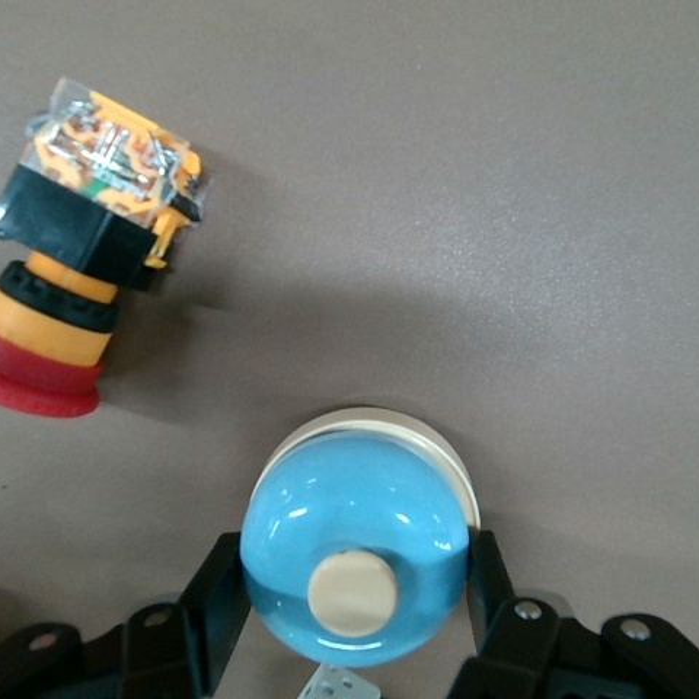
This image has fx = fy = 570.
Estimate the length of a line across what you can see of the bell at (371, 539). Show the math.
Physical size ~ 5.4 cm
Endpoints: (248, 512), (467, 561)
Size in pixels = sqrt((467 - 248)**2 + (561 - 512)**2) = 224 px
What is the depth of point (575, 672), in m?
0.102
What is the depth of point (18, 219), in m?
0.131
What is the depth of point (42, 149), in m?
0.131
